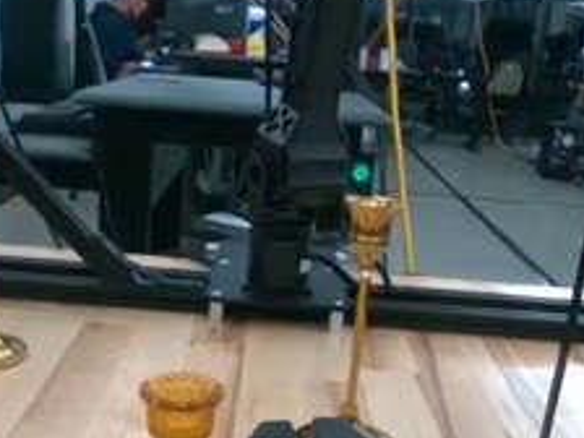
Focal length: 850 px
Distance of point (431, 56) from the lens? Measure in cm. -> 599.0cm
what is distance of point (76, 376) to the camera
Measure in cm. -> 59.8cm
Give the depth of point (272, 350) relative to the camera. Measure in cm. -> 68.7cm
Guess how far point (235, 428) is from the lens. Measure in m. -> 0.542m
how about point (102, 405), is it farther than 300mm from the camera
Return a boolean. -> True
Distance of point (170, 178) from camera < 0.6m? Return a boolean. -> False
